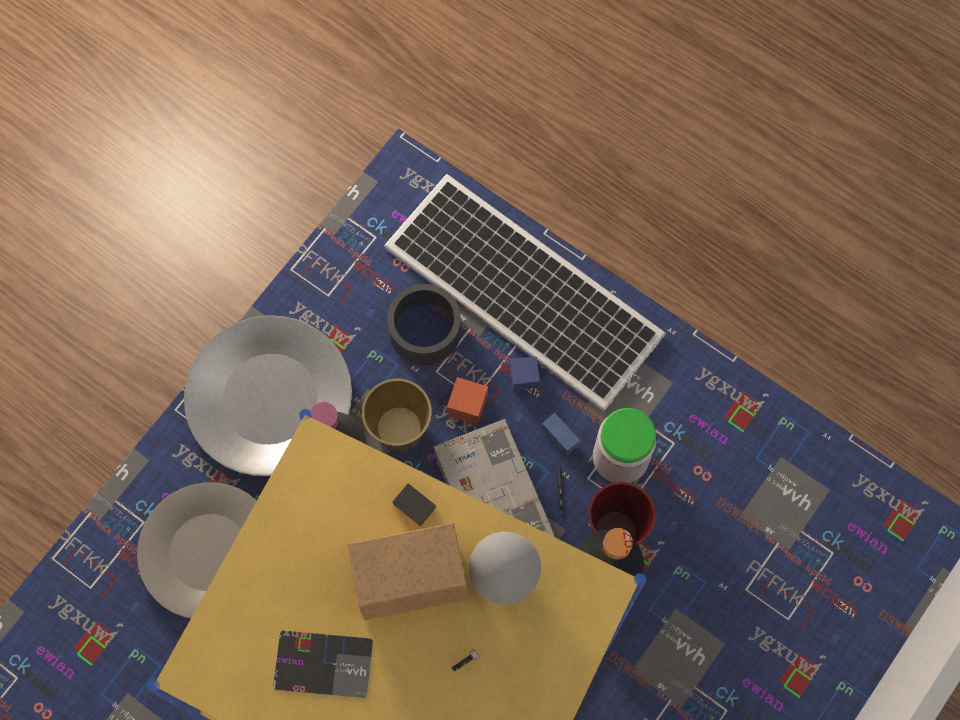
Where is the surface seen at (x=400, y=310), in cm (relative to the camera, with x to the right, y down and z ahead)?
(-10.2, -6.3, 206.3)

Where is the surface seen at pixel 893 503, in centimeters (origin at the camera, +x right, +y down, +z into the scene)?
(51.3, 17.8, 200.4)

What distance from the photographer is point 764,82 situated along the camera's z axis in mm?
2989

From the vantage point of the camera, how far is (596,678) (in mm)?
1937

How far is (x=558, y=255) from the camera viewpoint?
6.864ft

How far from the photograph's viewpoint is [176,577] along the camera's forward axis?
6.461ft

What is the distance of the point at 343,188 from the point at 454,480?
107.6cm

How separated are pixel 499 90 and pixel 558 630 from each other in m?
1.672

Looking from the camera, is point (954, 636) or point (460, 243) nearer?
point (954, 636)

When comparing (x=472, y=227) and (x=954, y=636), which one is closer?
(x=954, y=636)

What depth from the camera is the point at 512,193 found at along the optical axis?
291.9 cm

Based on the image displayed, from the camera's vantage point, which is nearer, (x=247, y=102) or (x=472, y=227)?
(x=472, y=227)

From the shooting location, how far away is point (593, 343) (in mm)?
2051

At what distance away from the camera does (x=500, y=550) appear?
4.746ft

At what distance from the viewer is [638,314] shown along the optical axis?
2066 millimetres

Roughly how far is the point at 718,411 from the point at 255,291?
1093 mm

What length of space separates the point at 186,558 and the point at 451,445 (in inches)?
13.88

